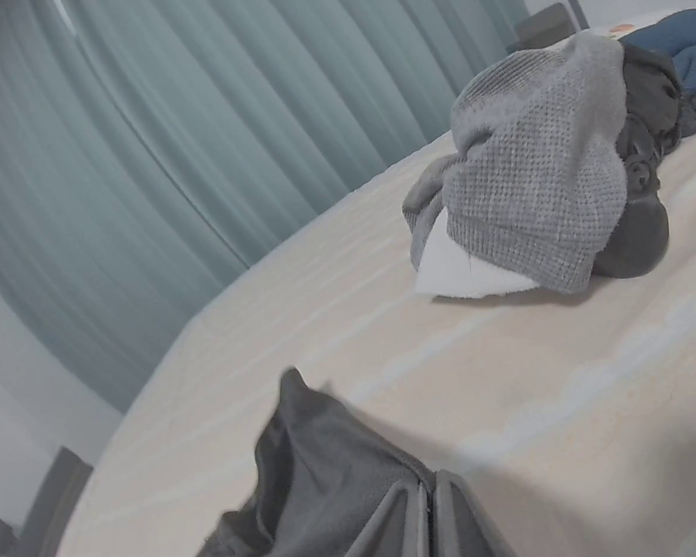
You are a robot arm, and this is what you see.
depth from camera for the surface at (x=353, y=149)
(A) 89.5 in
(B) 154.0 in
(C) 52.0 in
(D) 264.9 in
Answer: (C) 52.0 in
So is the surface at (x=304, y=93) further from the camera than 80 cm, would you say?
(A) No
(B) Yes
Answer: (B) Yes
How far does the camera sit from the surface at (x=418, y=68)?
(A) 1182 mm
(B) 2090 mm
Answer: (A) 1182 mm
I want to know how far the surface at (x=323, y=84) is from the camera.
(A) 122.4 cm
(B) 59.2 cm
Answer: (A) 122.4 cm
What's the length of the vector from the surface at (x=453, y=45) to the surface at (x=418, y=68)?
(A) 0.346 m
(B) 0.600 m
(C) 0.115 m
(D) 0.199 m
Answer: (D) 0.199 m
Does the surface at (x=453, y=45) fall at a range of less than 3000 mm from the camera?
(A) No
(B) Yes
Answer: (B) Yes
